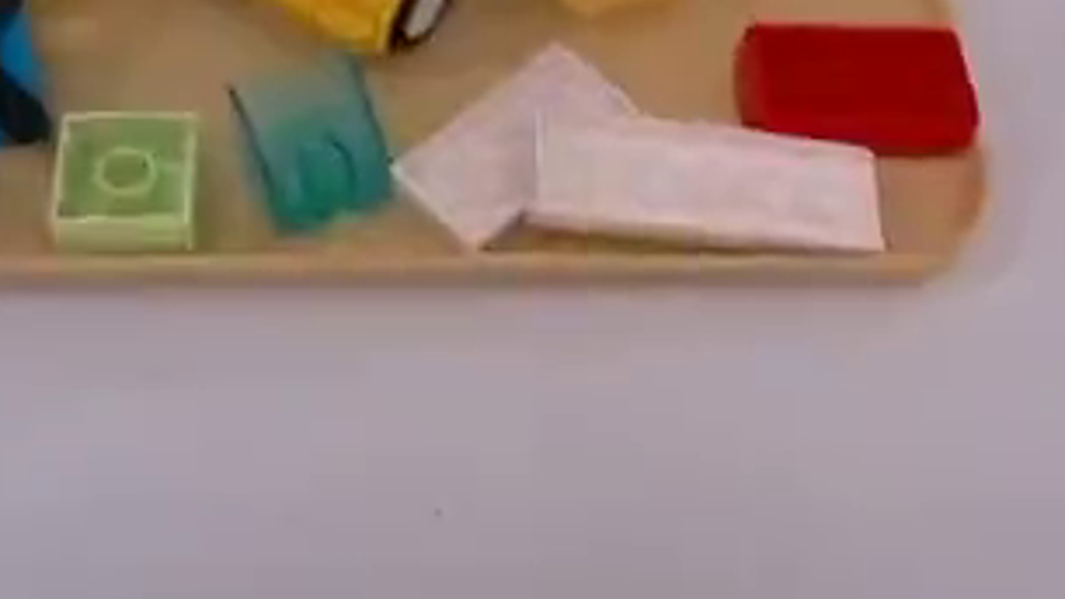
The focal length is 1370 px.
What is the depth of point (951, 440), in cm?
35.8
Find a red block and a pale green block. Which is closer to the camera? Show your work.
Red block: at (878, 88), depth ≈ 38.8 cm
Pale green block: at (123, 200), depth ≈ 32.8 cm
Depths: 32.8 < 38.8
Answer: pale green block
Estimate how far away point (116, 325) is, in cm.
33.5
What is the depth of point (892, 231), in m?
0.387
